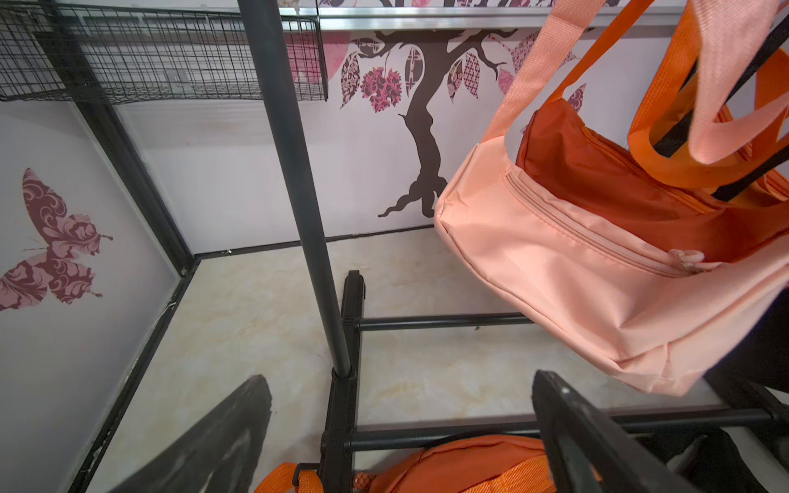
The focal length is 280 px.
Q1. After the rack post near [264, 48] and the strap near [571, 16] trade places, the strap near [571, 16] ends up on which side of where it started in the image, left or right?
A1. left

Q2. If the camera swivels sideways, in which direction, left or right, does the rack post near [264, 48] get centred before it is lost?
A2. left

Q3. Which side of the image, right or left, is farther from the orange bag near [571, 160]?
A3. left

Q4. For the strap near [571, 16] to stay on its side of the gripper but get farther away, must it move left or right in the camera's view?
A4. right

